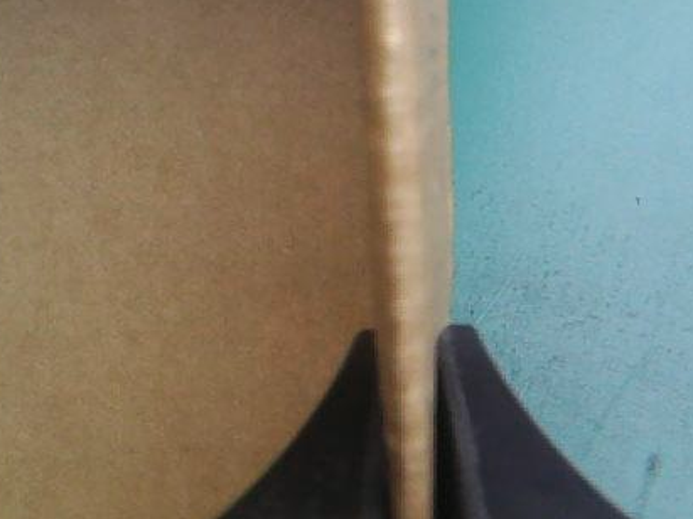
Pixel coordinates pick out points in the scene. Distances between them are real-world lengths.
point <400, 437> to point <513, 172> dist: 42.7 cm.
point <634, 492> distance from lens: 42.3 cm.
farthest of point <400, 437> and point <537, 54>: Point <537, 54>.
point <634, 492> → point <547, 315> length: 9.9 cm.
